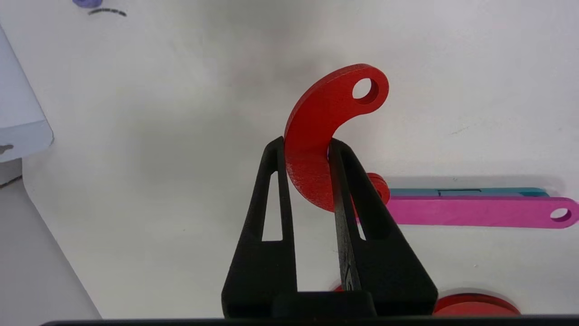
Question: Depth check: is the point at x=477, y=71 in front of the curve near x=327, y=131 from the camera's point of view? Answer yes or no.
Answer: no

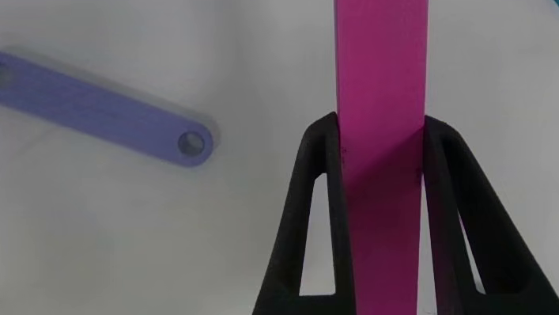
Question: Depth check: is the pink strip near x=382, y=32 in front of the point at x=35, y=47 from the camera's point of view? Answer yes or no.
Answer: yes

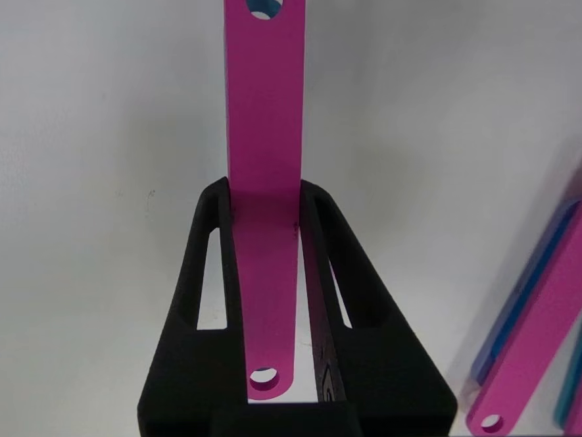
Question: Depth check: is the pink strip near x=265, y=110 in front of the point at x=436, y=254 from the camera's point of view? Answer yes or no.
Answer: yes

